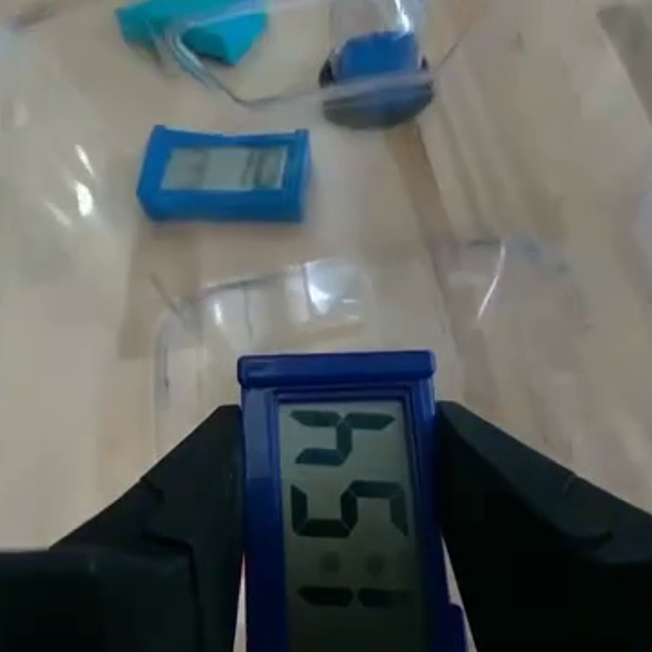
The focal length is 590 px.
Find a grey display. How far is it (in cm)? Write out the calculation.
Location: (335, 517)
Edge pixels: (285, 531), (411, 524)
Span in pixels = √((411 - 285)² + (531 - 524)²) = 126 px
True span ≈ 1.9 cm
Distance from the camera = focal length × true span / span in pixels = 590 × 1.9 / 126 = 8.9 cm
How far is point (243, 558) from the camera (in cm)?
8.6
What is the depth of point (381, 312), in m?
0.202
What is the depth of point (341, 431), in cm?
9.1
